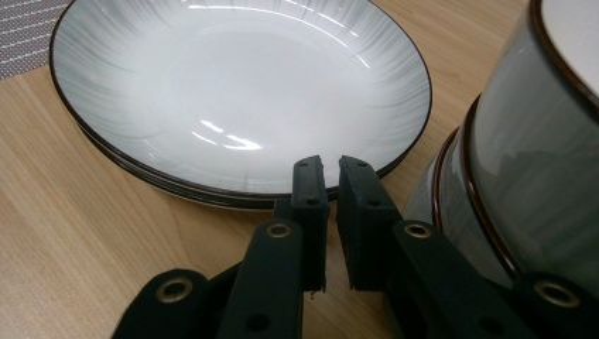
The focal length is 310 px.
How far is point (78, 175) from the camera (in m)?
0.139
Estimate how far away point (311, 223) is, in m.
0.076
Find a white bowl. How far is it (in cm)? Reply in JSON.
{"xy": [216, 88], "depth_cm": 17.5}
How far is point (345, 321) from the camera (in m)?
0.123
